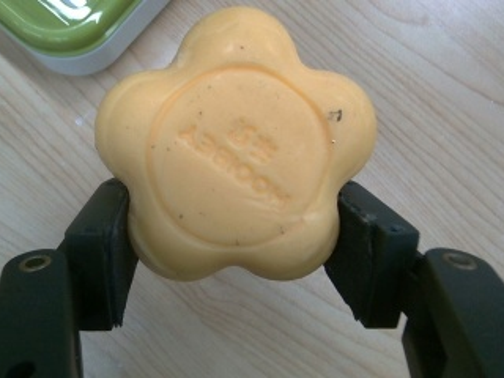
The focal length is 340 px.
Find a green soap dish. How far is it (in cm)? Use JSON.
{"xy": [76, 33], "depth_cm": 11.4}
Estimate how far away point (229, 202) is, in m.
0.07
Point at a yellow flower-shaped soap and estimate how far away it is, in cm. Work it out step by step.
Position in the image: (237, 129)
Edge pixels: (133, 240), (345, 78)
Apparent size = √((345 − 133)² + (240 − 78)²) = 267 px
Physical size ≈ 5.7 cm
Depth = focal length × physical size ÷ apparent size = 340 × 5.7 ÷ 267 = 7.3 cm
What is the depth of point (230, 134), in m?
0.07
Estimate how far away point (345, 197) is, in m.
0.08
